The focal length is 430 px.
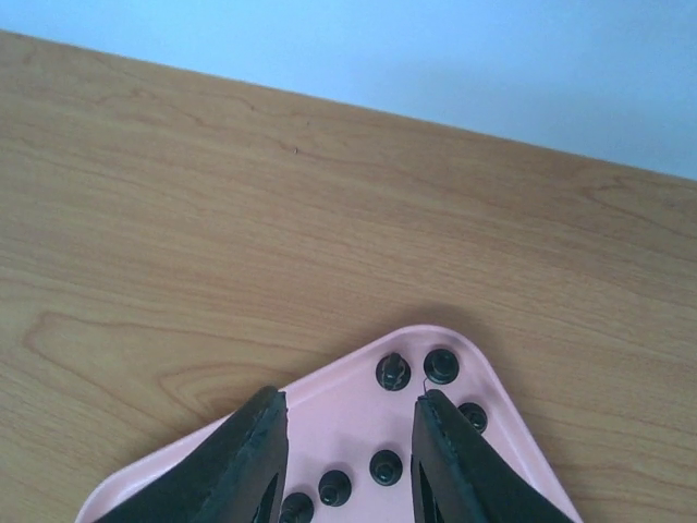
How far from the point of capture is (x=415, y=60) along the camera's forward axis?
22.5 centimetres

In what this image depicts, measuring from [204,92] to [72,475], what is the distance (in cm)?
24.6

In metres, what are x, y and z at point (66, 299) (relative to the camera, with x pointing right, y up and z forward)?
(-0.172, -0.023, 0.257)

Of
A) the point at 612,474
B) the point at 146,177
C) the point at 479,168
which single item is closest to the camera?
the point at 612,474

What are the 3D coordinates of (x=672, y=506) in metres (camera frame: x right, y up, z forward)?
(0.144, -0.109, 0.189)

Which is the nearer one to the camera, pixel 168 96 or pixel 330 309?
pixel 330 309

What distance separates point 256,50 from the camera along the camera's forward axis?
0.858 feet

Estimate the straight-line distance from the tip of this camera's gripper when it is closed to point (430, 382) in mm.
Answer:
127

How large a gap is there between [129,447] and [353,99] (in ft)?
0.788

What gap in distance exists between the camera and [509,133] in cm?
25.3

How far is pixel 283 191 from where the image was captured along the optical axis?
26.3cm

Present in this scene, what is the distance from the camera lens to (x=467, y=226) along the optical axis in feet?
0.793

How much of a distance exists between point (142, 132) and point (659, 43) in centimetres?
29.3

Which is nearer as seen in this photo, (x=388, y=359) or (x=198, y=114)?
(x=388, y=359)

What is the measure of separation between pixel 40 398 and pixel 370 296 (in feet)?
0.641

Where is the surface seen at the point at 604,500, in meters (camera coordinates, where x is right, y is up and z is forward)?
(0.117, -0.109, 0.192)

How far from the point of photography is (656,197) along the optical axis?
23.4 centimetres

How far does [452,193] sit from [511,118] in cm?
5.3

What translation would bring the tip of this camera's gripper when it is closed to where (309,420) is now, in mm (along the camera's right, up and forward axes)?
(-21, -47, 120)

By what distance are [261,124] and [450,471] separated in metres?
0.257

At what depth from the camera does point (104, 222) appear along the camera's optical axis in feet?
0.890

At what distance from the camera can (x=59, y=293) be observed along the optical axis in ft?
0.849

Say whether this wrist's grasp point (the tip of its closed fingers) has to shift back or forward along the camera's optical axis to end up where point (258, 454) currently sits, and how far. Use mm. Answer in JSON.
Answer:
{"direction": "back", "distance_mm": 22}

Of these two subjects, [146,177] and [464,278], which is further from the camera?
[146,177]

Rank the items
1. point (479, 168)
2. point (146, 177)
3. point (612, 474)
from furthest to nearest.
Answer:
point (146, 177) → point (479, 168) → point (612, 474)

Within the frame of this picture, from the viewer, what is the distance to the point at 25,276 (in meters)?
0.265

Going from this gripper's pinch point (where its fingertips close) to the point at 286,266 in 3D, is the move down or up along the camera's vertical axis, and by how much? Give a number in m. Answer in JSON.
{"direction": "up", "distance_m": 0.031}
